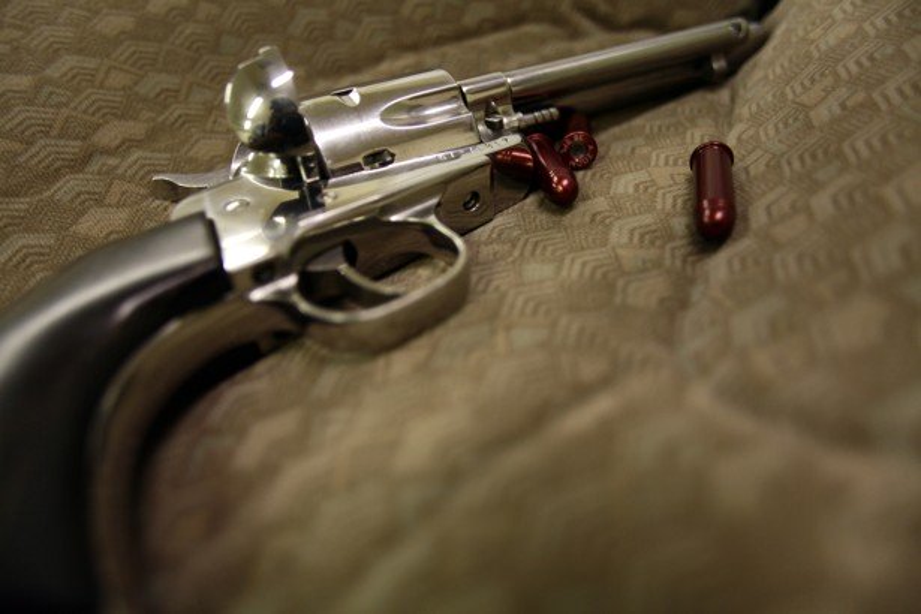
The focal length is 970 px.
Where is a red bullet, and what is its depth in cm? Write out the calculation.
Position in the image: (713, 190)
Opposite edges: (712, 141), (716, 240)
Apparent size = sqrt((716 - 712)^2 + (240 - 141)^2) = 99 px
Physical size ≈ 3.4 cm
Distance from the camera = focal length * physical size / apparent size = 970 * 3.4 / 99 = 33.3 cm
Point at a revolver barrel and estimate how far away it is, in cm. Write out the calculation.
Position in the image: (637, 66)
Opposite edges: (511, 96), (766, 36)
Apparent size = sqrt((766 - 511)^2 + (96 - 36)^2) = 262 px
Physical size ≈ 10.7 cm
Distance from the camera = focal length * physical size / apparent size = 970 * 10.7 / 262 = 39.6 cm
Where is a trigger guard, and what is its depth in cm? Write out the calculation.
Position in the image: (394, 303)
Opposite edges: (318, 340), (466, 253)
Apparent size = sqrt((466 - 318)^2 + (340 - 253)^2) = 172 px
Physical size ≈ 5.4 cm
Distance from the camera = focal length * physical size / apparent size = 970 * 5.4 / 172 = 30.5 cm
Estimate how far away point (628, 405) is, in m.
0.28
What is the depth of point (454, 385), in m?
0.29
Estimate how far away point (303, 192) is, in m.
0.32
